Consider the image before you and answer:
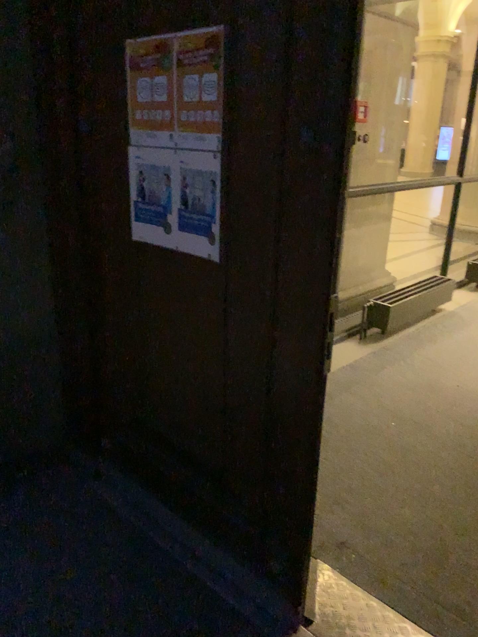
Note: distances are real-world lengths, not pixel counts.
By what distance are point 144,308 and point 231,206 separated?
1.94ft

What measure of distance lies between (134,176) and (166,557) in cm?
135

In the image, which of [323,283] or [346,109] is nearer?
[346,109]

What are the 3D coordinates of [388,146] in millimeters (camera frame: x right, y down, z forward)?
(1309, -1434, 4605)

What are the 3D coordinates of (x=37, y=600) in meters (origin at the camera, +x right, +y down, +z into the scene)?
(-0.66, 0.95, 1.75)

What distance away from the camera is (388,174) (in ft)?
15.0

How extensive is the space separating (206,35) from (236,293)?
69cm

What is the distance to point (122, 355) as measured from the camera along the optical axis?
80.2 inches

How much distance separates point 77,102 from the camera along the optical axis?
6.20 ft

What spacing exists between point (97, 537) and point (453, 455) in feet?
5.77

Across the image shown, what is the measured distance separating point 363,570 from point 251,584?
1.55 feet

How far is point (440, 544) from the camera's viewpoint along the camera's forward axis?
2.09 metres

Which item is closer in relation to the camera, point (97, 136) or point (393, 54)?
point (97, 136)

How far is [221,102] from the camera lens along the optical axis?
1.39 meters

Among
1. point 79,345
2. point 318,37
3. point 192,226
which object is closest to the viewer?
point 318,37

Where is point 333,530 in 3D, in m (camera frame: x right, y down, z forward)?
(0.39, 0.89, 2.14)

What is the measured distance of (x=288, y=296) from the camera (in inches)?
53.9

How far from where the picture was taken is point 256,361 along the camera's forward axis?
1.51 metres

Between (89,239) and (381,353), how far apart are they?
2566 millimetres

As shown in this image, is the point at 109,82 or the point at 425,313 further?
the point at 425,313

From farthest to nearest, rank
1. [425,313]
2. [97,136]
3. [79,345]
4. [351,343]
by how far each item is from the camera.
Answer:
[425,313], [351,343], [79,345], [97,136]

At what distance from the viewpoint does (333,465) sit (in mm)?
2590

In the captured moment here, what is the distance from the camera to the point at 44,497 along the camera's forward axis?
2.21 m
